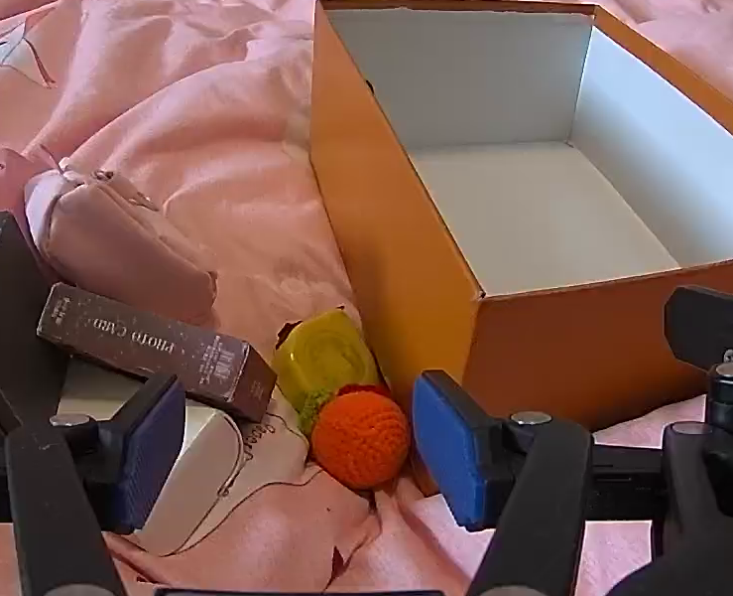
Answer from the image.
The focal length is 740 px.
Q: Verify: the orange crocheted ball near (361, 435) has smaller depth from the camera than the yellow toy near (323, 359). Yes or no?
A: yes
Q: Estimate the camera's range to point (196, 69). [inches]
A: 22.3
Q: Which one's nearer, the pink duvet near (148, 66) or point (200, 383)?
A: point (200, 383)
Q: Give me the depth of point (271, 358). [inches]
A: 14.4
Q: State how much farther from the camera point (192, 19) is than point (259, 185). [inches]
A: 7.0
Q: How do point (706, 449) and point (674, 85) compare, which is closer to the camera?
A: point (706, 449)
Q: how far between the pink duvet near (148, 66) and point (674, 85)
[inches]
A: 15.5
